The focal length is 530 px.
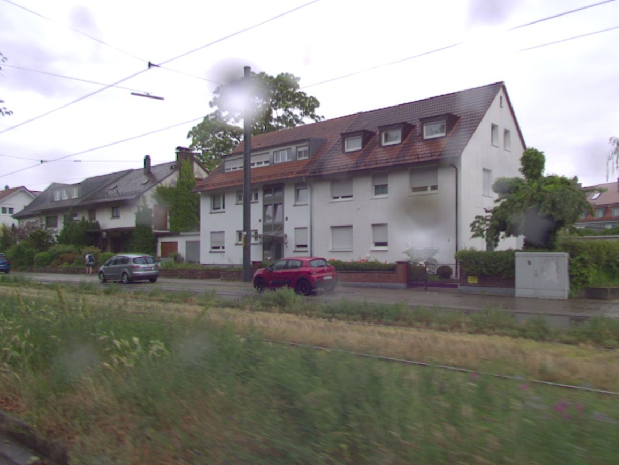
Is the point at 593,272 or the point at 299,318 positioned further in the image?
the point at 593,272

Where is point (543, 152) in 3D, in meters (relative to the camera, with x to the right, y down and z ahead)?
(9.24, -3.05, 20.71)

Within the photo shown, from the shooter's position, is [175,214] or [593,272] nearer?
[593,272]

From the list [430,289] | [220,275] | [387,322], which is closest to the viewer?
[387,322]

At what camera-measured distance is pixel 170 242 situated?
4641 cm

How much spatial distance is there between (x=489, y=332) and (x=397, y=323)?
2.37 meters

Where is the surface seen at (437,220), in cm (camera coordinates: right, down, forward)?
(652, -57, 2693)

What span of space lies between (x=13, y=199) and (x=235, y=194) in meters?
55.2

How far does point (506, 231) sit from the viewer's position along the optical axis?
69.9 feet

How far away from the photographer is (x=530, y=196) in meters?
18.2

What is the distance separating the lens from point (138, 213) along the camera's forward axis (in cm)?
4703

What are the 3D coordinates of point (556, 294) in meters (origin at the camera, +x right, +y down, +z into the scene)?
(8.26, 2.01, 17.47)

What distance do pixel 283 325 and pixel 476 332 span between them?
4270mm

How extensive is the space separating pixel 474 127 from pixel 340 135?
409 inches

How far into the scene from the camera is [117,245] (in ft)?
165

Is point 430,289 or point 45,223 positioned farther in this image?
point 45,223

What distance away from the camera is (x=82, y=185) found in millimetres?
64442

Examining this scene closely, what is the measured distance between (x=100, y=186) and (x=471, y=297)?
156 feet

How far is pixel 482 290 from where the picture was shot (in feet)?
65.2

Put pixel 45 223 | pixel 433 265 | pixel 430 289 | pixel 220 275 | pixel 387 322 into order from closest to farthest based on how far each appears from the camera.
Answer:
1. pixel 387 322
2. pixel 430 289
3. pixel 433 265
4. pixel 220 275
5. pixel 45 223

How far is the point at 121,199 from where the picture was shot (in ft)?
160

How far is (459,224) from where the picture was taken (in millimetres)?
26049

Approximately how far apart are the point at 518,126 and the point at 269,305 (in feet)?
73.6
